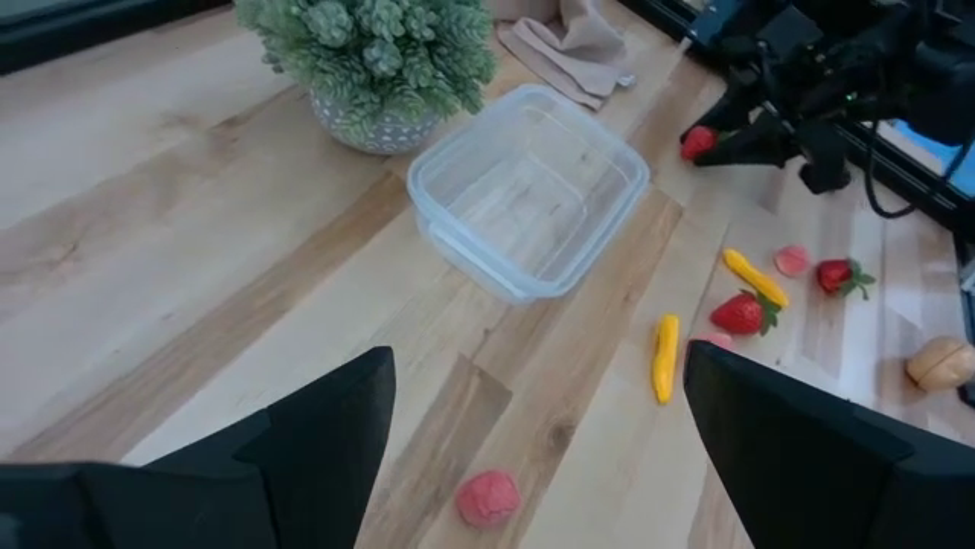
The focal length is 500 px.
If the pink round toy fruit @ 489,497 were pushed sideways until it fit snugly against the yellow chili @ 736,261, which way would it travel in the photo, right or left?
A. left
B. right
B. right
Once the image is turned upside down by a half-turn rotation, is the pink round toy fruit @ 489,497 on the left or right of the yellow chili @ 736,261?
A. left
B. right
B. right
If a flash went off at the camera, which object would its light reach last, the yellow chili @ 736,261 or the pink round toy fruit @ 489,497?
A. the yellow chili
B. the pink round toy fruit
A. the yellow chili
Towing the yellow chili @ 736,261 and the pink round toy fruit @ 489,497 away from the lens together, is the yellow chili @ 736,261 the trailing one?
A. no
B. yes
A. no
